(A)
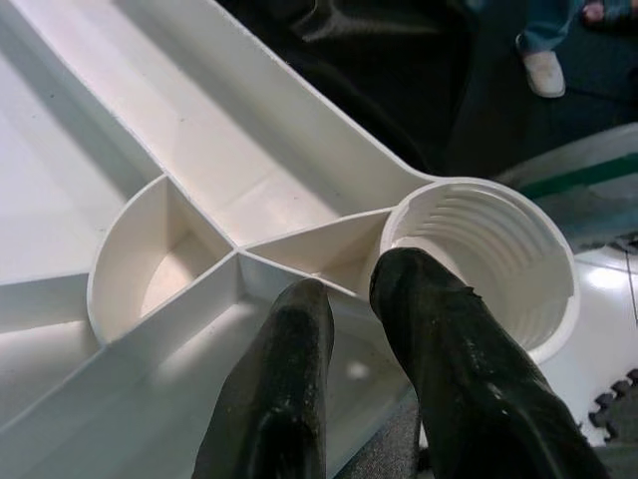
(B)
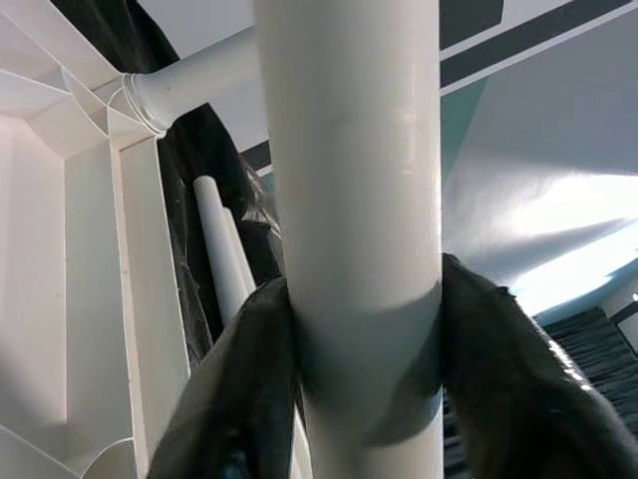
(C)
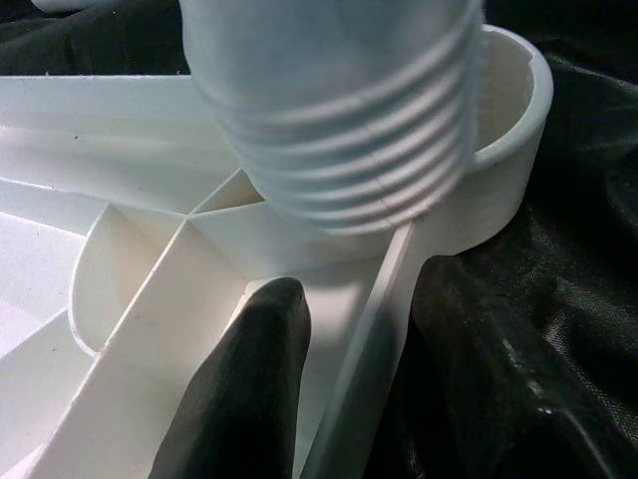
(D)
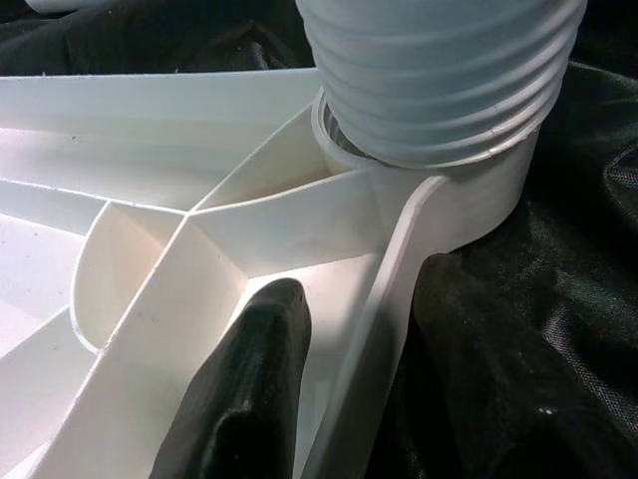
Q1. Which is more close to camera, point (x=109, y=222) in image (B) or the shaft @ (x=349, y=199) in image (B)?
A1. The shaft @ (x=349, y=199) in image (B)

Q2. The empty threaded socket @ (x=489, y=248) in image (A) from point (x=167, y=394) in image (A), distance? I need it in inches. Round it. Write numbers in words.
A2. Five inches

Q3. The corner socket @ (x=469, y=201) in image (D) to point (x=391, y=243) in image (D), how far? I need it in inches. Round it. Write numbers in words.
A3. One inch

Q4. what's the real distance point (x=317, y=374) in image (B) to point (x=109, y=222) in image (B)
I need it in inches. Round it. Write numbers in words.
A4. Eight inches

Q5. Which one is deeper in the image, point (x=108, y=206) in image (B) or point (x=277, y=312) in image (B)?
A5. Point (x=108, y=206) in image (B)

